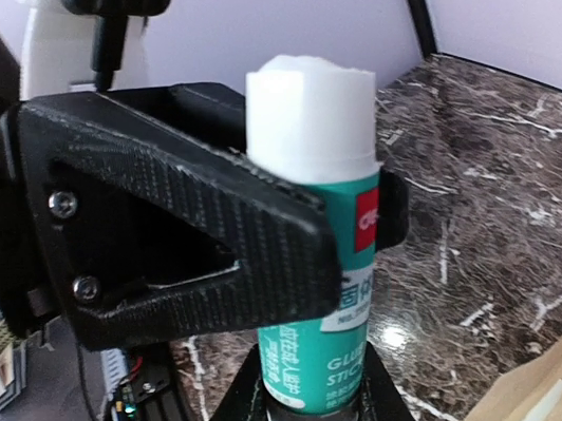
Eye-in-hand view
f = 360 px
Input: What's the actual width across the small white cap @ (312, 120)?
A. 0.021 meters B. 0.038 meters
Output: A
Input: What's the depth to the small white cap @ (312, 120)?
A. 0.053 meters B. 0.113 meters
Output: A
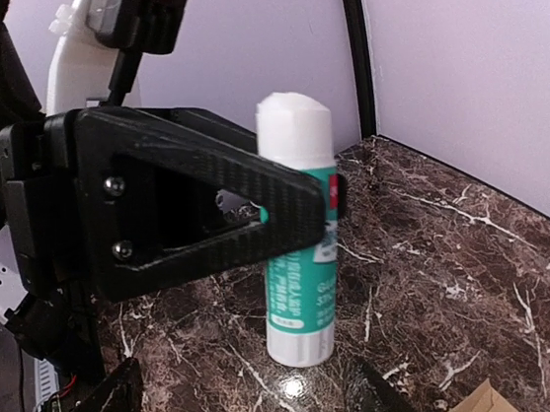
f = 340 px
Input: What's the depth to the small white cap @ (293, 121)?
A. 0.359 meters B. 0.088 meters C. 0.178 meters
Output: B
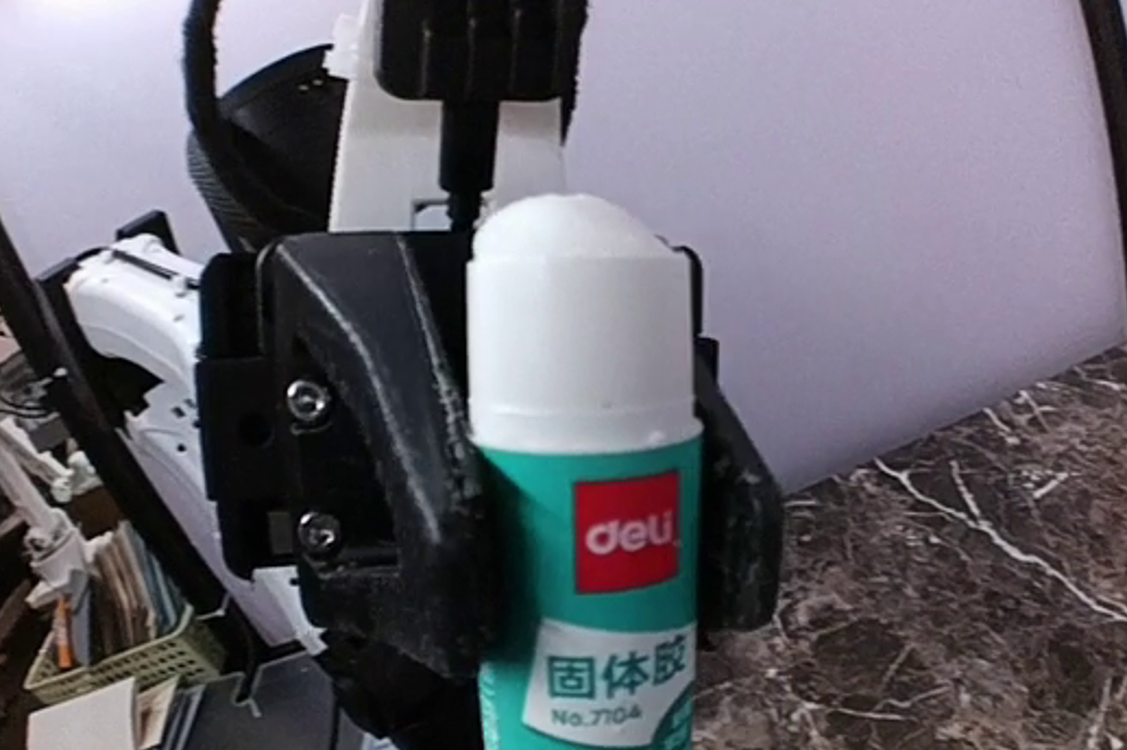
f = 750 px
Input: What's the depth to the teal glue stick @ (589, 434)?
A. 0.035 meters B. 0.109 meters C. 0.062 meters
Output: C
